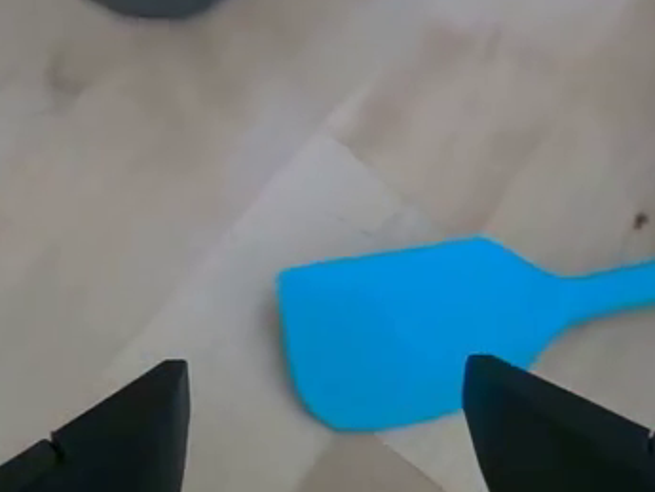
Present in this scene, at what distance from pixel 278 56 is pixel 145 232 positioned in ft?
0.18

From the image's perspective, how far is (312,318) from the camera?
13.0 cm

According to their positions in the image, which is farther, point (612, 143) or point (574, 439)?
point (612, 143)

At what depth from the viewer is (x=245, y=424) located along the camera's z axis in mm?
122

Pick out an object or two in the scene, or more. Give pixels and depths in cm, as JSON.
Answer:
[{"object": "blue spatula", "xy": [414, 325], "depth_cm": 13.6}]

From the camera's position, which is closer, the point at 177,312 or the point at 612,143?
the point at 177,312

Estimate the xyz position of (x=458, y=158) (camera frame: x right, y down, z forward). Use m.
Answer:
(0.032, -0.022, 0.157)

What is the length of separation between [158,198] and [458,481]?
0.290 feet

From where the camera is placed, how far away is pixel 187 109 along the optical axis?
140mm

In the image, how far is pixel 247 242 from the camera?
13.5 cm

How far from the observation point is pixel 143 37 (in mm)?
143

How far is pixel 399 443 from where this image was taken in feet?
0.43

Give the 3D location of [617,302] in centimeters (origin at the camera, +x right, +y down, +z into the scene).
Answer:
(6.9, 1.4, 15.3)

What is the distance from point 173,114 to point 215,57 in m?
0.02

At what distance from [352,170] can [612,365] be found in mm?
77

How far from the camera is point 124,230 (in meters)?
0.13

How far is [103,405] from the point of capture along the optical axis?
82 mm

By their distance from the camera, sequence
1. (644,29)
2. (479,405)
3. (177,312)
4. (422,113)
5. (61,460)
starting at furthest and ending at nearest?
(644,29), (422,113), (177,312), (479,405), (61,460)
